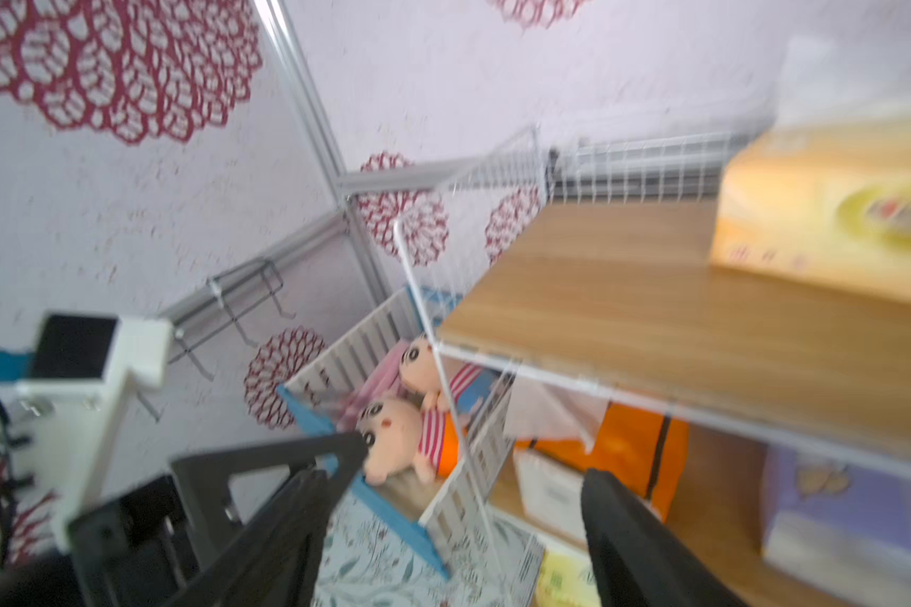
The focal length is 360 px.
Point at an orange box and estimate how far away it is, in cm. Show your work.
Pixel: (845, 201)
Endpoints: (838, 125), (838, 287)
Size in the image = 287 − 125 = 162 px
Real size ≈ 7.1 cm
Depth = focal length × real size ÷ size in the image = 360 × 7.1 ÷ 162 = 15.8 cm
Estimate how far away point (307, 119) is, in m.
0.618
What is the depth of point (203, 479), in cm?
13.3
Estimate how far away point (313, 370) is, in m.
0.602
